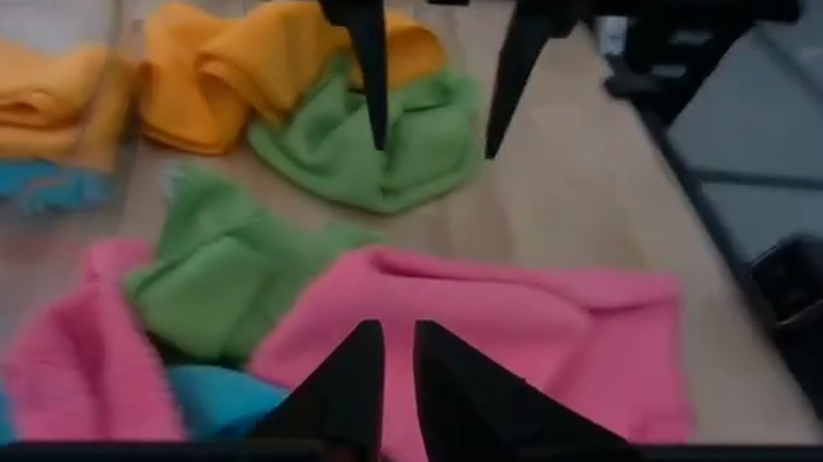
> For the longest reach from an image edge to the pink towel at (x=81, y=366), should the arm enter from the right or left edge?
Right.
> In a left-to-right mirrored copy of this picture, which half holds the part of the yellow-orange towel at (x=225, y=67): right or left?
Right.
